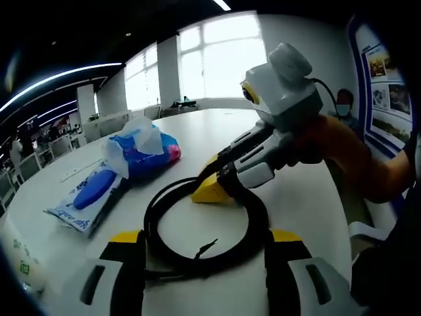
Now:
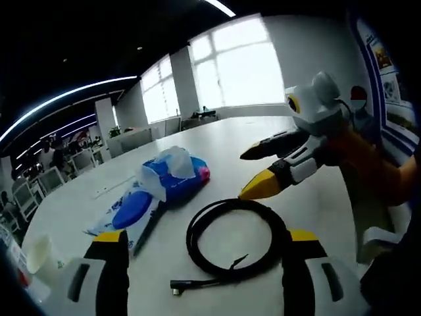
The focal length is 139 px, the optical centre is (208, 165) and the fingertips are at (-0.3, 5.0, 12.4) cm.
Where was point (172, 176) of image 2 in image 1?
[137, 151]
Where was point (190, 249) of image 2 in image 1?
[147, 233]
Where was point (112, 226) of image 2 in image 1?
[73, 206]
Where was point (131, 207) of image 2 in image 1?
[94, 186]
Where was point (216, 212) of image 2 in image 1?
[182, 191]
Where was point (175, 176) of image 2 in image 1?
[141, 151]
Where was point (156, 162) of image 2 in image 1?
[122, 137]
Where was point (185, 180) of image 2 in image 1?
[151, 156]
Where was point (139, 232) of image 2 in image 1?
[96, 211]
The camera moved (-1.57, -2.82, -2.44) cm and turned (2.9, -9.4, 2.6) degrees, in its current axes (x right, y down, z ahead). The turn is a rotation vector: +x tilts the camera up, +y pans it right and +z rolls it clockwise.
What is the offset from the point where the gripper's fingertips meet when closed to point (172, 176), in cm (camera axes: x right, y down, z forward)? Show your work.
Same point in image 1: (137, 151)
Lens distortion: too large to triangulate
Depth by eye ~ 24.4 cm
Right of the camera ~ -6.6 cm
Down from the camera ~ 1.9 cm
From the fingertips = (right, down, depth) - fingertips = (-6.6, 1.9, 24.4) - (-0.3, 5.0, 12.4) = (-6.3, -3.1, 12.0) cm
Between the fingers? no
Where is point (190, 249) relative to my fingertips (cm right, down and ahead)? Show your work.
Same point in image 1: (147, 233)
Lens distortion: too large to triangulate
Depth by eye ~ 14.5 cm
Right of the camera ~ -2.2 cm
Down from the camera ~ 10.1 cm
From the fingertips = (right, down, depth) - fingertips = (-2.2, 10.1, 14.5) - (-0.3, 5.0, 12.4) = (-1.9, 5.1, 2.1) cm
Between the fingers? no
